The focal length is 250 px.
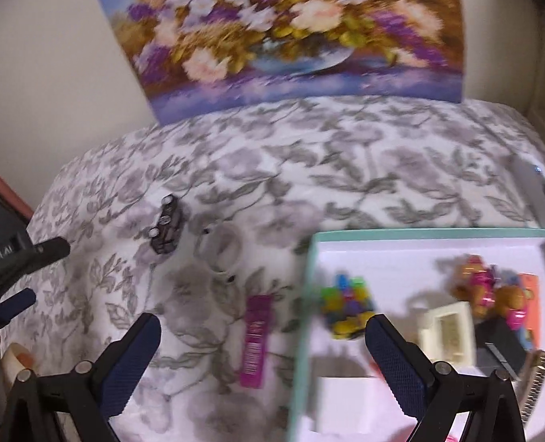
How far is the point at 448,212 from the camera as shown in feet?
0.69

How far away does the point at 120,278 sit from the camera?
10.38 inches

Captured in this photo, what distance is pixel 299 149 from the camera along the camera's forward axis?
0.956 ft

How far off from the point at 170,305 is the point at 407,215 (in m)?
0.26

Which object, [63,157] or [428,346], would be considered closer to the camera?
[428,346]

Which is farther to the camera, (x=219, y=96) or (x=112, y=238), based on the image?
(x=219, y=96)

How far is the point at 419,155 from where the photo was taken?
0.844 feet

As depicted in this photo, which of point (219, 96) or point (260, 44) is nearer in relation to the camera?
point (260, 44)

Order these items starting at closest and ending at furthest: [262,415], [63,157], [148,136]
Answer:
1. [262,415]
2. [148,136]
3. [63,157]

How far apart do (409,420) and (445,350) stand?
0.06 metres

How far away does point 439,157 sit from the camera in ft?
0.81

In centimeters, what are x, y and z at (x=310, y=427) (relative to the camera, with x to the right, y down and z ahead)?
(3.2, 15.5, 13.6)

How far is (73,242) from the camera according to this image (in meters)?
0.34

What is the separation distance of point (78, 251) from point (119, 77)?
0.40 meters

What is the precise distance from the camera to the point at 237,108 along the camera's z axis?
0.41m

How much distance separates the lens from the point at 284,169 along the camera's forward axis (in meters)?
0.29

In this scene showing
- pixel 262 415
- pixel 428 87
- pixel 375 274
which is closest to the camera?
pixel 262 415

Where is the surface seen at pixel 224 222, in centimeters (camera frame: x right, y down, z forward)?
(-5.3, 0.1, 26.9)

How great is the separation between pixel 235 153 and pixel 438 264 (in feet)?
0.87

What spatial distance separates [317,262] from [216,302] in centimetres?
10.1

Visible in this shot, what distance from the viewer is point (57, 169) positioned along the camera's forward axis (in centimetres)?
65.1

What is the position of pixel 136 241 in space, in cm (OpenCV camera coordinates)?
(-17.9, 2.5, 29.1)

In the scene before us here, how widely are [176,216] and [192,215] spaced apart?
2.5 centimetres
